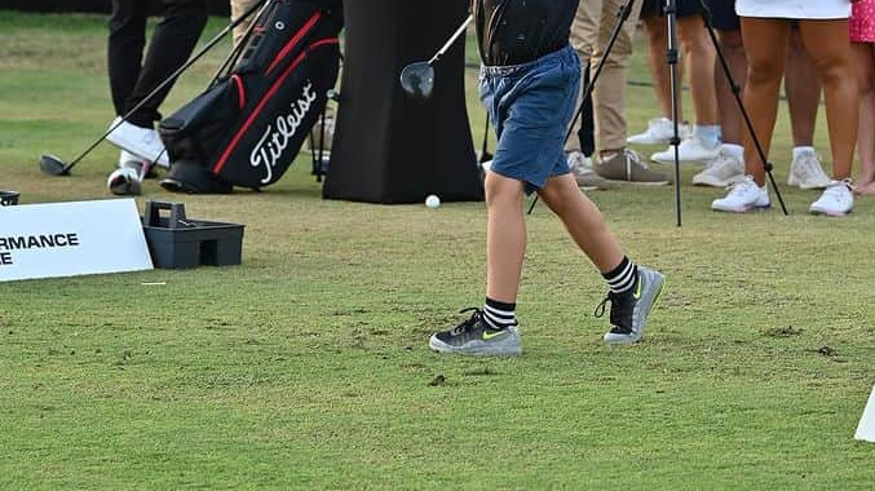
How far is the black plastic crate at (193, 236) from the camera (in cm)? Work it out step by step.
Edge pixels: (143, 234), (244, 234)
True span ≈ 31.8 cm
Span in the image = 244 − 143 = 101 px
Focal length ≈ 4770 px
Distance from the camera = focal length × true span ÷ span in the image = 4770 × 31.8 ÷ 101 = 1501.8 cm
